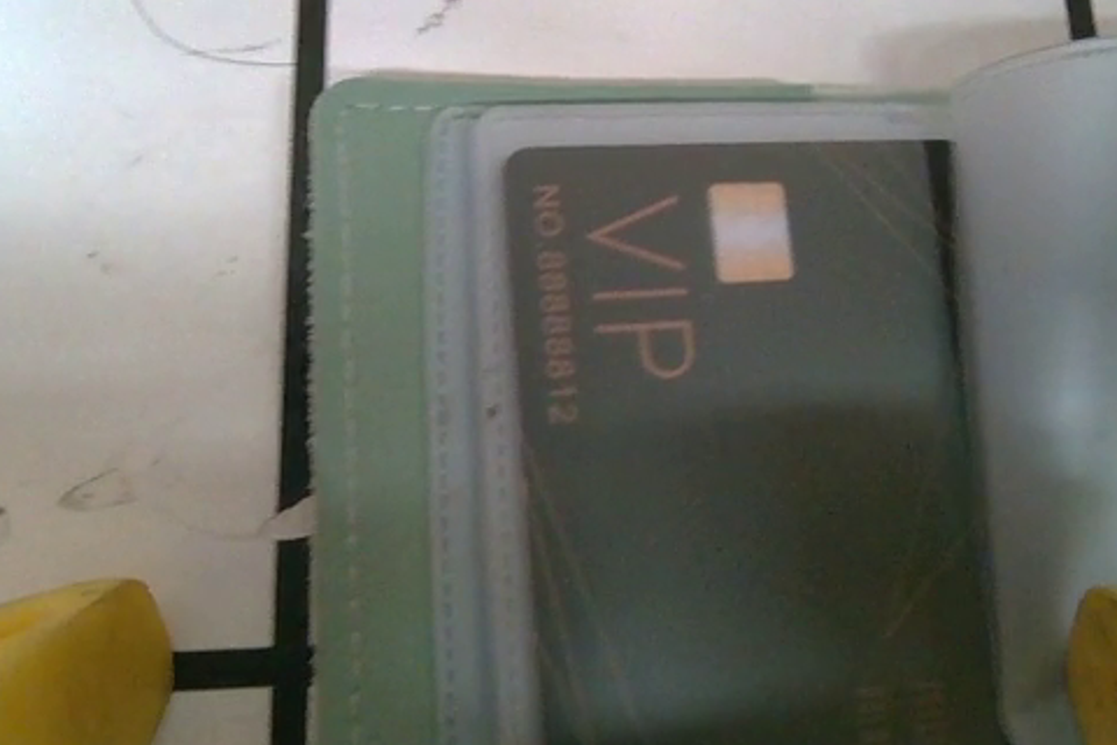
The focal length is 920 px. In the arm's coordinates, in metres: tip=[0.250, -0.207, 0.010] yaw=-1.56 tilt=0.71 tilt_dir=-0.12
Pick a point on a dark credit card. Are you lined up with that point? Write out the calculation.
Dark credit card: pixel (755, 524)
Going straight down, the gripper lands at: (612, 631)
Error right in the picture ≈ 0.014 m
Error up in the picture ≈ 0.011 m
Picture right, in the arm's axes = (cos(yaw), sin(yaw)) = (cos(-1.56), sin(-1.56)) = (0.011, -1.000)
Picture up, in the arm's axes = (-sin(yaw), cos(yaw)) = (1.000, 0.011)
Move = error right * picture right + error up * picture up = 0.014 * (0.011, -1.000) + 0.011 * (1.000, 0.011) = (0.011, -0.014) m
New position = tip + move = (0.250, -0.207) + (0.011, -0.014) = (0.261, -0.221) m
Length of the move = sqrt(0.011^2 + (-0.014)^2) = 0.018 m
Lined up (within 0.02 m)? 0.018 < 0.02, so yes
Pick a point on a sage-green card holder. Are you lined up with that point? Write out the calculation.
Sage-green card holder: pixel (375, 501)
Going straight down, the gripper lands at: (612, 631)
Error right in the picture ≈ -0.025 m
Error up in the picture ≈ 0.012 m
Picture right, in the arm's axes = (cos(yaw), sin(yaw)) = (cos(-1.56), sin(-1.56)) = (0.011, -1.000)
Picture up, in the arm's axes = (-sin(yaw), cos(yaw)) = (1.000, 0.011)
Move = error right * picture right + error up * picture up = -0.025 * (0.011, -1.000) + 0.012 * (1.000, 0.011) = (0.012, 0.025) m
New position = tip + move = (0.250, -0.207) + (0.012, 0.025) = (0.262, -0.182) m
Length of the move = sqrt(0.012^2 + 0.025^2) = 0.028 m
Lined up (within 0.02 m)? 0.028 >= 0.02, so no
